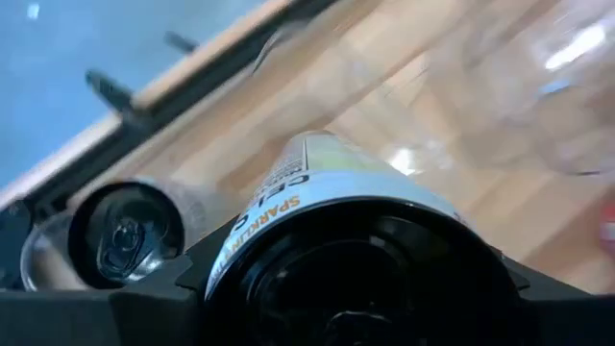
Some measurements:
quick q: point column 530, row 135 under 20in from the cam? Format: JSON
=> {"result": true}
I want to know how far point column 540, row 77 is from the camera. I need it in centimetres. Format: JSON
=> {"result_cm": 32.2}
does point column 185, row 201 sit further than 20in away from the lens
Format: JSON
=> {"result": false}
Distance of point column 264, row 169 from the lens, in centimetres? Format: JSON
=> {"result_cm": 30.8}
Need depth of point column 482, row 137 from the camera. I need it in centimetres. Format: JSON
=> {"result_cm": 31.6}
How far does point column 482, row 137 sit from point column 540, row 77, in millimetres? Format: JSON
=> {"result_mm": 91}
